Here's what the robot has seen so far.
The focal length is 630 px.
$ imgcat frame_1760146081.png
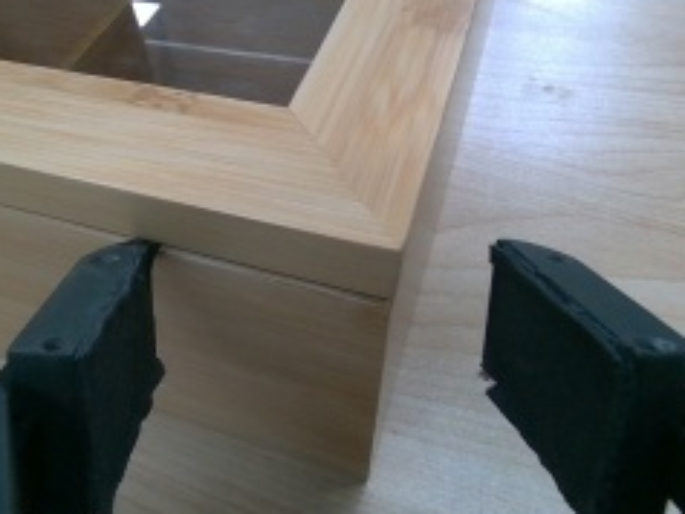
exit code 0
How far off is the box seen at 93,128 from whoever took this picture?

Relative to the camera, the box seen at 93,128 sits at a depth of 9 centimetres.

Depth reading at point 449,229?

Point 449,229 appears at a camera distance of 20 centimetres.

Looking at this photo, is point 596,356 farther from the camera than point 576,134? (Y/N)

N

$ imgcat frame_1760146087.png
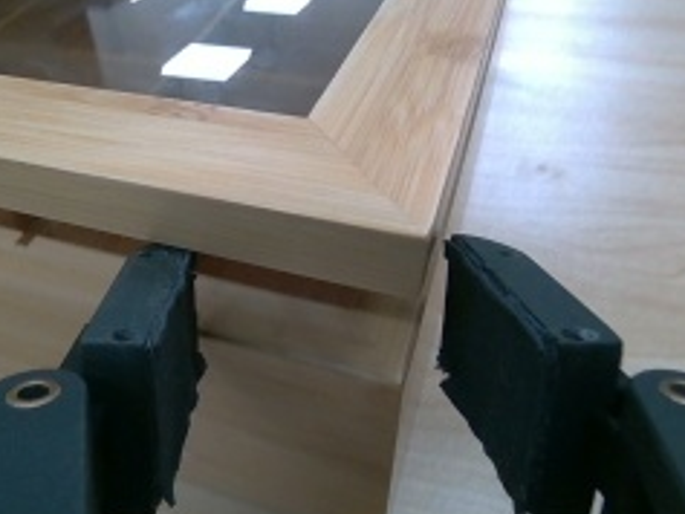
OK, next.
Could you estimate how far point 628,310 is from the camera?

Measured from the camera, point 628,310 is 21 centimetres away.

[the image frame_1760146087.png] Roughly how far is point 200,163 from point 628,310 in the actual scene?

Straight-line distance, point 200,163 to point 628,310: 16 centimetres.

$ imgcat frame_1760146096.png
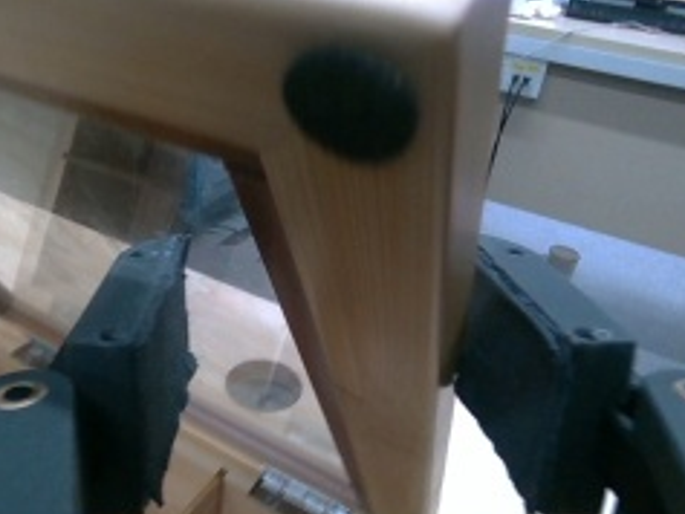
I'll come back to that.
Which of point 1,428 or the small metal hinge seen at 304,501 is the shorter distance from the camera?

Of point 1,428 and the small metal hinge seen at 304,501, nearest the camera position is point 1,428.

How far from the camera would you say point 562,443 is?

The depth at point 562,443 is 8 centimetres.

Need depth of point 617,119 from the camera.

Point 617,119 lies at roughly 140 centimetres from the camera.

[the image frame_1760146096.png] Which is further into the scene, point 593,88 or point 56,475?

Of point 593,88 and point 56,475, the more remote from the camera is point 593,88.

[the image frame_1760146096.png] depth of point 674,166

The camera sees point 674,166 at a depth of 139 centimetres.

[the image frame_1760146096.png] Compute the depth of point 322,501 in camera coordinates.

The camera sees point 322,501 at a depth of 24 centimetres.

